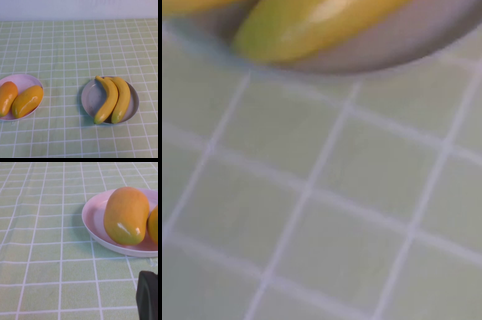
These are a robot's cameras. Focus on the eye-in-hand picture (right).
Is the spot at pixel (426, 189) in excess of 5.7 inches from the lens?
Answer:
yep
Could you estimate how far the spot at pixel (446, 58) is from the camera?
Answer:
The camera is 36.3 centimeters from the spot at pixel (446, 58).
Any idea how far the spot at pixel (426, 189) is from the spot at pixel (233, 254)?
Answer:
I'd say 9.2 centimeters.
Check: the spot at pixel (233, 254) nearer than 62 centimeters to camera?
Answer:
yep
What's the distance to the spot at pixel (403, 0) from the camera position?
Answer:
About 34.5 centimeters.
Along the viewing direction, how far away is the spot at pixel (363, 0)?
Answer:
33.1 centimeters from the camera.
